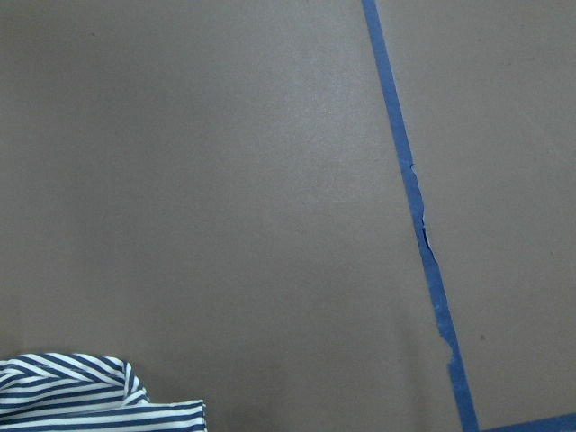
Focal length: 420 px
[request] depth from camera for the surface at (x=550, y=318)
Report lengths in centimetres.
[reply] 26.8
[request] depth from camera for the surface at (x=432, y=31)
Report lengths in centimetres.
[reply] 32.0
[request] depth from camera for the surface at (x=404, y=313)
Report lengths in centimetres.
[reply] 27.0
[request] depth from camera for the surface at (x=430, y=228)
Report lengths in centimetres.
[reply] 28.3
